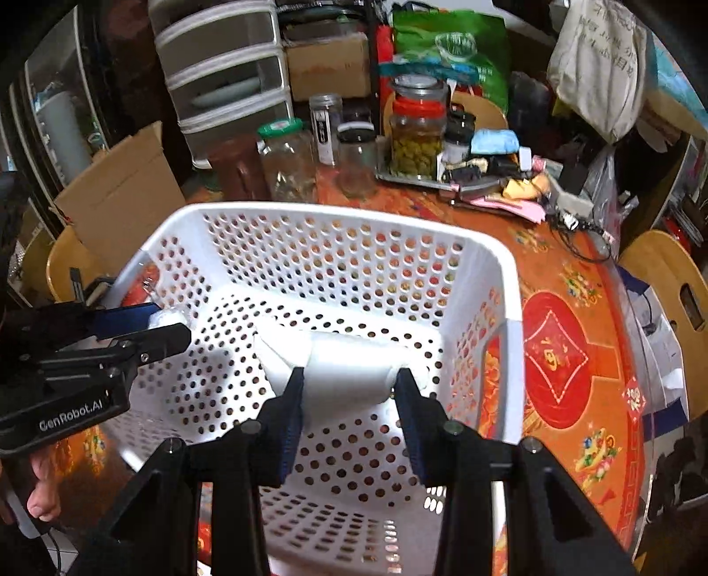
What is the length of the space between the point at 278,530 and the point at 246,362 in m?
0.178

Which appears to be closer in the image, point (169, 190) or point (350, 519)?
point (350, 519)

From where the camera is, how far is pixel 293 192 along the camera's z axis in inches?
14.46

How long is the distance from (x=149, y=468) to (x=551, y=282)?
41.9 cm

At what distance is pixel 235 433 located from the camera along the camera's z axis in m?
0.072

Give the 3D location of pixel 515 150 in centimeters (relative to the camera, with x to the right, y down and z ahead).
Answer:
(28.6, -26.7, 35.4)

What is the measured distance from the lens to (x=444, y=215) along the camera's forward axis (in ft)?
1.258

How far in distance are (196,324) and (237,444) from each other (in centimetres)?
25.9

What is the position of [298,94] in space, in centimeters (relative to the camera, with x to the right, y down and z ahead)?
(-16.7, -66.8, 66.2)

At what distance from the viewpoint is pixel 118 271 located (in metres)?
0.346

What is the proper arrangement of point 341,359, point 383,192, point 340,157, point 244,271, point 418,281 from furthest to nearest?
point 383,192, point 340,157, point 244,271, point 418,281, point 341,359

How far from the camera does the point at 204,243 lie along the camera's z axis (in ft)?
0.845

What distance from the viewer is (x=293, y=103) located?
0.687m

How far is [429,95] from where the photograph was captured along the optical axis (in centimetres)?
32.5

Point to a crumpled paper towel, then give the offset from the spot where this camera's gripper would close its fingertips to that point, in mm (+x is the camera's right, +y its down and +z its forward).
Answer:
(350,368), offset (-1, -7, -5)

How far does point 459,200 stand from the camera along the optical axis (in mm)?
384

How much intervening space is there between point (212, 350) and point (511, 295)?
278 millimetres
